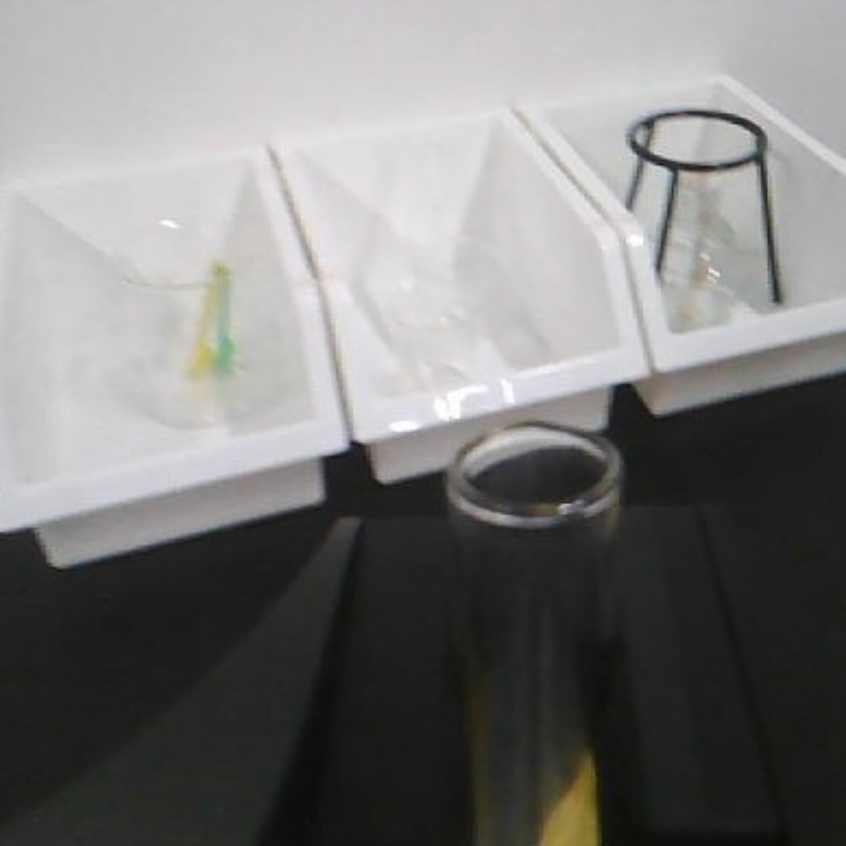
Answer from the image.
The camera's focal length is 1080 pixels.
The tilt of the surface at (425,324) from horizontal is 3°.
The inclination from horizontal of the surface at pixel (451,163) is 87°.
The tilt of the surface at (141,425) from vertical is 79°.
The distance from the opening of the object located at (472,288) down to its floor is 11 cm.
